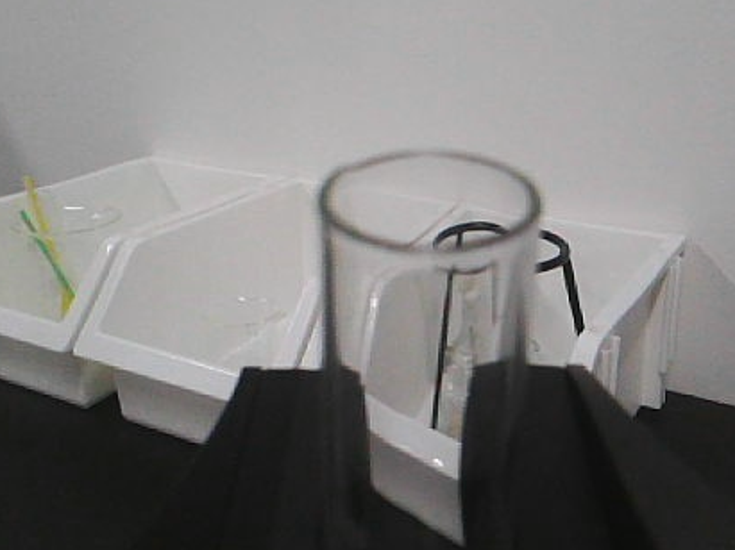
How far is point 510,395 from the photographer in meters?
0.107

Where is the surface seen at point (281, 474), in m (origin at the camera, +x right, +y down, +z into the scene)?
(-0.009, 0.021, 0.095)

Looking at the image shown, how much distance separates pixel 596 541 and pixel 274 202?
2.016ft

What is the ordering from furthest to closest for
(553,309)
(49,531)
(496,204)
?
(553,309), (49,531), (496,204)

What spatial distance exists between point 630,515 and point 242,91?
68.7cm

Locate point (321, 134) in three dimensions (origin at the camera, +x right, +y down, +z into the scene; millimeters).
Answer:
(-37, -113, 705)

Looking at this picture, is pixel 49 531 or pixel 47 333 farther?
pixel 47 333

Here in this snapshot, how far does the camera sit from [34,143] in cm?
88.8

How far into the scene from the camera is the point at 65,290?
690mm

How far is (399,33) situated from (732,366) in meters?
0.329

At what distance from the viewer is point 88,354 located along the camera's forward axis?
1.821 feet

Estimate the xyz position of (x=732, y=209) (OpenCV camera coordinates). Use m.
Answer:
(0.233, -0.041, 0.556)

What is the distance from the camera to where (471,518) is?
0.341 ft

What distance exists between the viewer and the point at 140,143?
814 millimetres

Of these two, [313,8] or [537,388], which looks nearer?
[537,388]

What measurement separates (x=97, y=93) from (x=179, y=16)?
5.10 inches

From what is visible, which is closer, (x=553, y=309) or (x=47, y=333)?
(x=553, y=309)

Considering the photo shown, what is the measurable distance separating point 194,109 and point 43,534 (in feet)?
1.299

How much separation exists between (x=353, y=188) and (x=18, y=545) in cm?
42.2

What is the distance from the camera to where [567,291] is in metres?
0.516

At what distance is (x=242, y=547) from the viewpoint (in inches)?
3.29

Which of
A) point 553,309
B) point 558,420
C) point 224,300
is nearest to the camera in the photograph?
point 558,420

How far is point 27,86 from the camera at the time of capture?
2.846 ft
